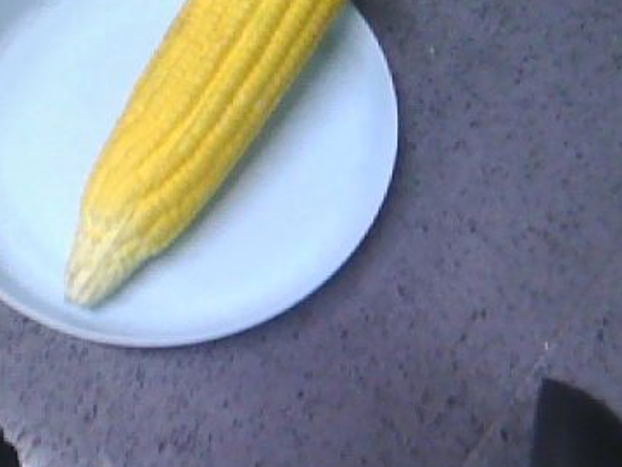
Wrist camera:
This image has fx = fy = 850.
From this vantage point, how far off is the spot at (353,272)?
~336 mm
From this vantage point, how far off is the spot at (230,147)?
~314 mm
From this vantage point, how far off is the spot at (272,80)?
~315 mm
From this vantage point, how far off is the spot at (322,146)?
~349 mm
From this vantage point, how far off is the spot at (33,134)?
~343 mm
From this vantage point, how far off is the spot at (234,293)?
~322 mm
